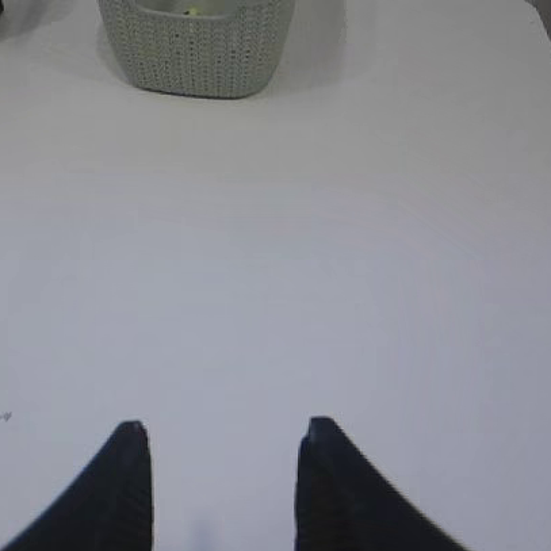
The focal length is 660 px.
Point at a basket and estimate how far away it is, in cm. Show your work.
Pixel: (199, 48)
Endpoints: (114, 49), (282, 49)
Size in the image = 282 − 114 = 168 px
True size ≈ 13.2 cm
Depth = focal length × true size ÷ size in the image = 660 × 13.2 ÷ 168 = 51.9 cm
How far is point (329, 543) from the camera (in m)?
0.095
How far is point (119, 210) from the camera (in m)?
0.464
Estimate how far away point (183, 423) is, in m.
0.363
